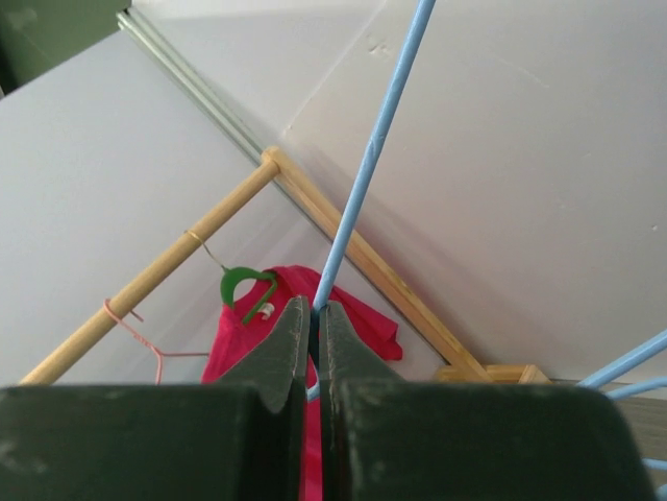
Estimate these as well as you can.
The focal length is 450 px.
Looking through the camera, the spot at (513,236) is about 0.585 m away.
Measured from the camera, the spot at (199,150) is 0.789 m away.
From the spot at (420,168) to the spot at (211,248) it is 0.374 m.
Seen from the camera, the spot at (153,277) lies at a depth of 0.587 m.
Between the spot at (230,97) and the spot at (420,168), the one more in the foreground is the spot at (420,168).
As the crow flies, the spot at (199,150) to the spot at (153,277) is 0.292 m.
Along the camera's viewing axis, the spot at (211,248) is 0.760 m out.
